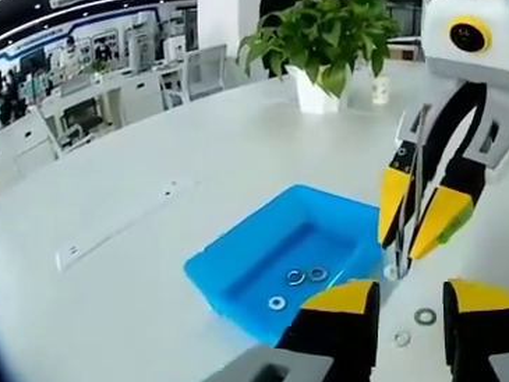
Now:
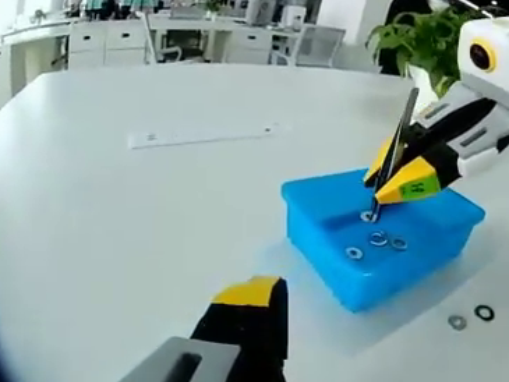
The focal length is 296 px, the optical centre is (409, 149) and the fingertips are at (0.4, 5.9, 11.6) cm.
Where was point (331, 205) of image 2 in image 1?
[244, 259]
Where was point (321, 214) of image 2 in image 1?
[235, 273]
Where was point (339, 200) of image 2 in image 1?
[252, 249]
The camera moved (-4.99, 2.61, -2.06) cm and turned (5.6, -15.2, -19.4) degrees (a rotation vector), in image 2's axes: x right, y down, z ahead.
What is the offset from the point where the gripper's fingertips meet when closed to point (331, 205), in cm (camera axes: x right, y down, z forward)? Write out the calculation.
Match in image 1: (244, 259)
Lens distortion: too large to triangulate
Depth ~ 29.0 cm
Right of the camera ~ -8.0 cm
Down from the camera ~ 5.7 cm
From the fingertips = (right, down, depth) - fingertips = (-8.0, 5.7, 29.0) - (0.4, 5.9, 11.6) = (-8.4, -0.2, 17.4) cm
Between the fingers? no
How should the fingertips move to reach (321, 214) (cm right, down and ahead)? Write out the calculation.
Match in image 1: (235, 273)
Lens distortion: too large to triangulate
Depth ~ 28.2 cm
Right of the camera ~ -8.8 cm
Down from the camera ~ 6.5 cm
From the fingertips = (right, down, depth) - fingertips = (-8.8, 6.5, 28.2) - (0.4, 5.9, 11.6) = (-9.2, 0.6, 16.6) cm
Between the fingers? no
